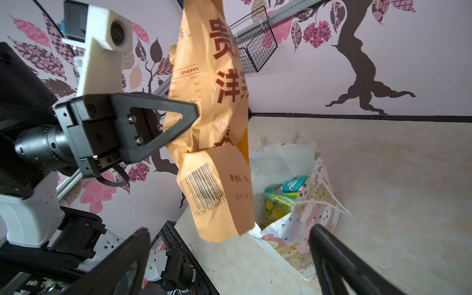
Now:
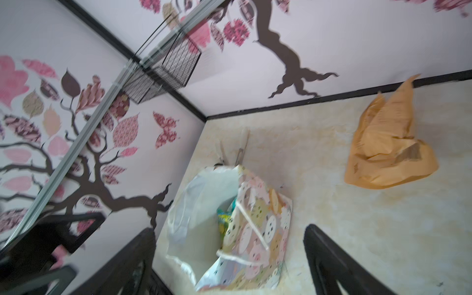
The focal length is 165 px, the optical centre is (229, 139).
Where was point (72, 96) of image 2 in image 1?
[154, 62]
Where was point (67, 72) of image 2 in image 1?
[156, 41]
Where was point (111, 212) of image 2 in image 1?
[156, 170]
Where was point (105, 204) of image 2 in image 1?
[152, 161]
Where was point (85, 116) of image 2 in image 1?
[159, 80]
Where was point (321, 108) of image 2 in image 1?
[387, 125]
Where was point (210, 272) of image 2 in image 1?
[277, 224]
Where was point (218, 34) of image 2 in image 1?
[298, 32]
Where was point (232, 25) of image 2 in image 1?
[316, 26]
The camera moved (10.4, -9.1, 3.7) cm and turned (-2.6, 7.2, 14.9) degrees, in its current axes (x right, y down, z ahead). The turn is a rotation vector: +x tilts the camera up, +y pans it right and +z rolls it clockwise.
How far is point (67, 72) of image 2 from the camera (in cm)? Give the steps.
Same point in image 1: (156, 41)
Lens distortion: small, but non-square pixels can throw off triangulation
Depth ≈ 59.9 cm
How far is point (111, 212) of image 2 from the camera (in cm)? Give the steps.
Same point in image 1: (156, 170)
Lens distortion: small, but non-square pixels can throw off triangulation
Depth ≈ 69.5 cm
